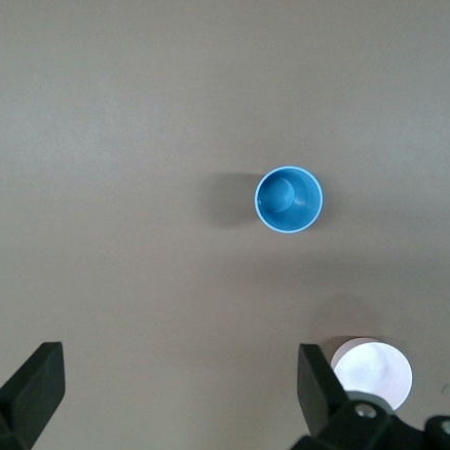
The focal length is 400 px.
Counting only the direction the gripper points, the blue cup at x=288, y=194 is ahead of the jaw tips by 42.6 centimetres.
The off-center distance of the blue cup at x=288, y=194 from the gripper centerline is 13.0 centimetres to the right.
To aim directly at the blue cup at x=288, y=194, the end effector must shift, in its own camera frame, up.
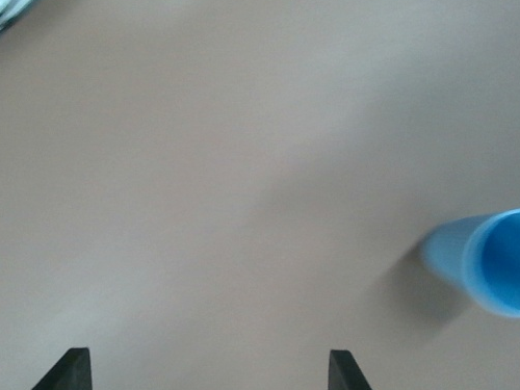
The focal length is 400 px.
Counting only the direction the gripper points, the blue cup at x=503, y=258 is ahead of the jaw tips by 20.4 centimetres.
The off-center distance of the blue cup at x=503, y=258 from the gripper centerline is 25.6 centimetres to the right.
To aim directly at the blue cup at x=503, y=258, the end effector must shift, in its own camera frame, up.
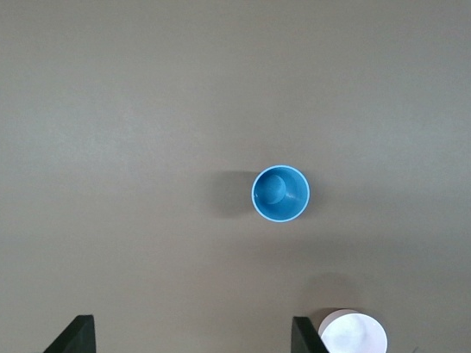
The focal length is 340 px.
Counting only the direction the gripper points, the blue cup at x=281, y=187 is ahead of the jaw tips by 41.5 centimetres.
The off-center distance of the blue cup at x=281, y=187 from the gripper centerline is 12.5 centimetres to the right.
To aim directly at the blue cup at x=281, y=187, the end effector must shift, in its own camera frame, up.
